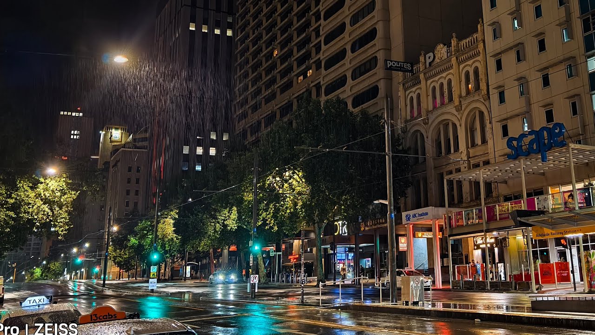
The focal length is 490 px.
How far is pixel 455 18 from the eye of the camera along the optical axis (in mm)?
53594

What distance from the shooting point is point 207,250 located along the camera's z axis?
66.1 meters

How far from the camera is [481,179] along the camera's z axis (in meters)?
31.3

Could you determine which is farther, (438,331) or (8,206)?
(8,206)

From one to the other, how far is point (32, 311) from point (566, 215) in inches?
789

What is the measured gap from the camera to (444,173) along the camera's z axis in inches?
1720

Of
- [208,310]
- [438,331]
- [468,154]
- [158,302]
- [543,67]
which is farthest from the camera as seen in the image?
[468,154]

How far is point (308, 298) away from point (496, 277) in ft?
48.1

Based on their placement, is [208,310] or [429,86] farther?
[429,86]

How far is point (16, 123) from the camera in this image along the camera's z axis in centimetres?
2591

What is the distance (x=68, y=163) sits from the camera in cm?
3266

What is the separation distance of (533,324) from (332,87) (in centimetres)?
5075

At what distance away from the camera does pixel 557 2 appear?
33688 mm

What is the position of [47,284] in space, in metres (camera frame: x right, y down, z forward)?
(-34.76, 16.26, 68.62)

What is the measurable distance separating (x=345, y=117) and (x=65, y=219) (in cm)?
2299

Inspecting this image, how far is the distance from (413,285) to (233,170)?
32.6 meters

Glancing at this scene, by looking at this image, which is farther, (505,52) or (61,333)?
(505,52)

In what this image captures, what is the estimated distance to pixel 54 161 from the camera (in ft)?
103

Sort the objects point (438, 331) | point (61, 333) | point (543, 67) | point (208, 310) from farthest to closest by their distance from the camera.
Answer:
point (543, 67) > point (208, 310) > point (438, 331) > point (61, 333)

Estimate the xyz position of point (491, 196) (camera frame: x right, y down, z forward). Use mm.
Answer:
(14961, 2240, 38031)

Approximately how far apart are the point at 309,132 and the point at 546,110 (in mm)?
17871

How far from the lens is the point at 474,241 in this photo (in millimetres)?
36844

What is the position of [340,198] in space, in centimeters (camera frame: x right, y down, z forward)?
(357, 254, 4053)
